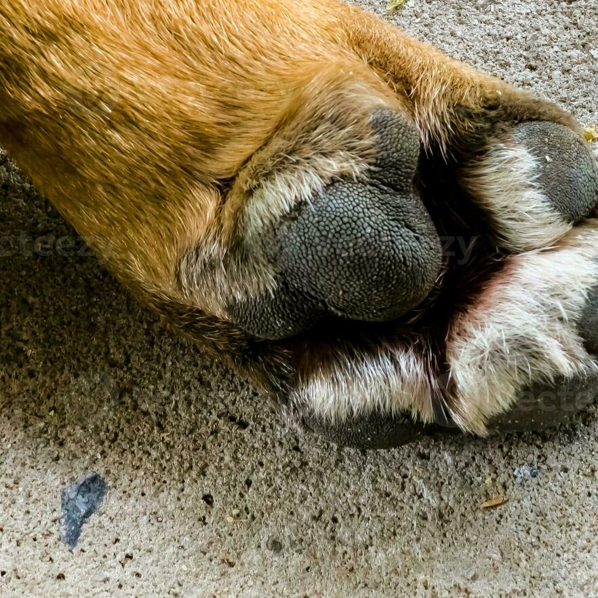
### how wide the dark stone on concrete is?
0.007 m

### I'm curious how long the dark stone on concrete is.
0.014 m

